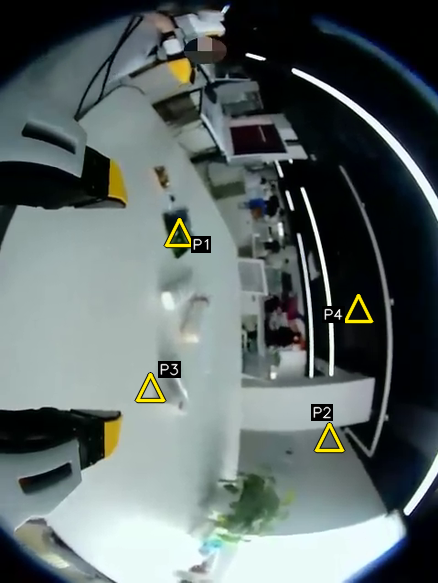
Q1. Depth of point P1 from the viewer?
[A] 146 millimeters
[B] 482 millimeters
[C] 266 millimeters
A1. B

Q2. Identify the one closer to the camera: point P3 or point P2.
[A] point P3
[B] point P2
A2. A

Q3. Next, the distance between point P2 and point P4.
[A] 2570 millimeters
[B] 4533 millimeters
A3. A

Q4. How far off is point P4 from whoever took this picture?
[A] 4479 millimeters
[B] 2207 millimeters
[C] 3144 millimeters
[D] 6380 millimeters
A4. C

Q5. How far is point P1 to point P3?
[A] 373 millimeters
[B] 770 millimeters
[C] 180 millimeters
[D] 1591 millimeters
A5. A

